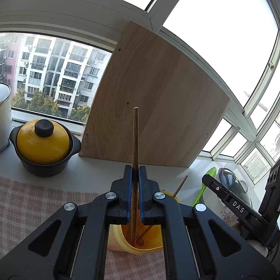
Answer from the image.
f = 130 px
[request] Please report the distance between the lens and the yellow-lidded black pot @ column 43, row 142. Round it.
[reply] Approximately 24cm.
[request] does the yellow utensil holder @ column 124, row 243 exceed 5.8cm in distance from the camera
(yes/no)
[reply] yes
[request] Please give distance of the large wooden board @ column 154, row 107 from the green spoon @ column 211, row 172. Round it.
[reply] It's about 25cm.
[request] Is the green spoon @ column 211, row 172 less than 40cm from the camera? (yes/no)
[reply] yes
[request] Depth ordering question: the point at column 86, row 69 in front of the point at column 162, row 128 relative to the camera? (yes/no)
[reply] yes
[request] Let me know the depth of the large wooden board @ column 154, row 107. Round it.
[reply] 39cm.
